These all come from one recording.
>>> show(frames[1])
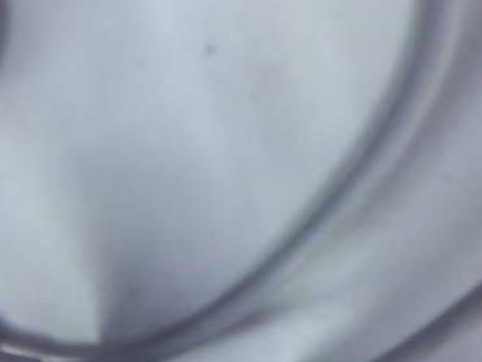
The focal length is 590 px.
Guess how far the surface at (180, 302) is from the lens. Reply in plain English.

The camera is 104 millimetres from the surface at (180, 302).

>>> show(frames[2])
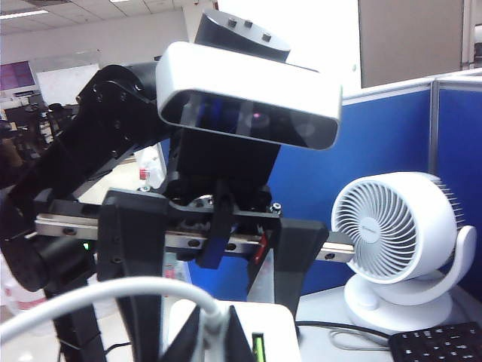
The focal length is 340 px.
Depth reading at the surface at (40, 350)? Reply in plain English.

641 millimetres, roughly.

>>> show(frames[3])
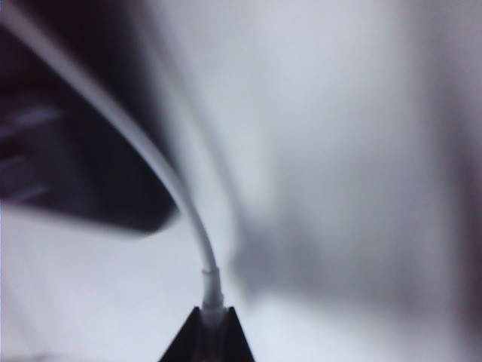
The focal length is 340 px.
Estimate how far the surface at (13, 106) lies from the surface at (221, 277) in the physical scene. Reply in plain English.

The distance is about 79 millimetres.

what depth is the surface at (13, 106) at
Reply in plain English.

About 81 millimetres from the camera.

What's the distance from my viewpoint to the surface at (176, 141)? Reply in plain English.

Close to 101 millimetres.

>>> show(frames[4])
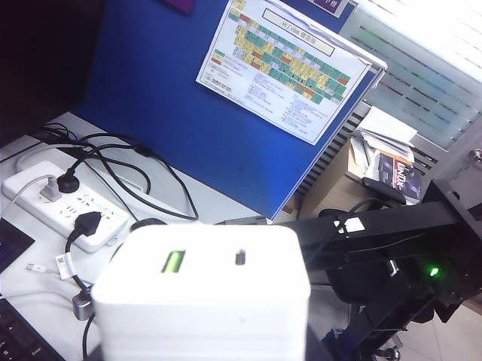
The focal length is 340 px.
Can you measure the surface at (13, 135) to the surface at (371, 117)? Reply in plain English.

Close to 1759 millimetres.

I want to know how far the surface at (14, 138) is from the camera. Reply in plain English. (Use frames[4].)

That's 462 millimetres.

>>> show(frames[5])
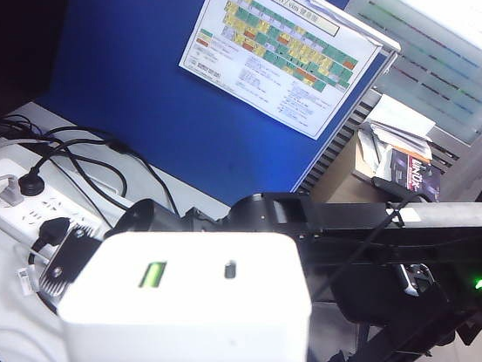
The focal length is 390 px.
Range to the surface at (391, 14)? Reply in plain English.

Somewhere near 1764 millimetres.

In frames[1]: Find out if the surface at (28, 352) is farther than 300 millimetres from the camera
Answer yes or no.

no

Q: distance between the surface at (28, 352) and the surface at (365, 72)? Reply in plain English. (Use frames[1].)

Estimated: 84 millimetres.

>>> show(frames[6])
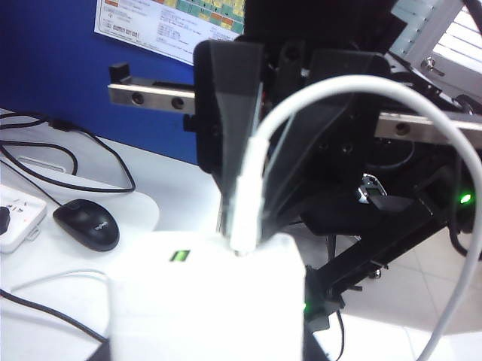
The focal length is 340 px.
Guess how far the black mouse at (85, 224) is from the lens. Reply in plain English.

Its depth is about 517 millimetres.

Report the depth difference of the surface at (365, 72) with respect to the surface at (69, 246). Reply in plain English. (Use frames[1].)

Around -24 millimetres, I think.

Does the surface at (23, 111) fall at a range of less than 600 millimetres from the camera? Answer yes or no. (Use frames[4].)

yes

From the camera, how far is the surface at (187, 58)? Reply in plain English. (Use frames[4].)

About 715 millimetres.

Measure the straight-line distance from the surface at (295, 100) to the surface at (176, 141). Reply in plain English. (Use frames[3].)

Around 39 millimetres.

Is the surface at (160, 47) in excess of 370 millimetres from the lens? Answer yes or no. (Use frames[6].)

yes

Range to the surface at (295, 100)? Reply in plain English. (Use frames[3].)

I'd estimate 82 millimetres.

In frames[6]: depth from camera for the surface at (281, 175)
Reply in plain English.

Depth: 98 millimetres.

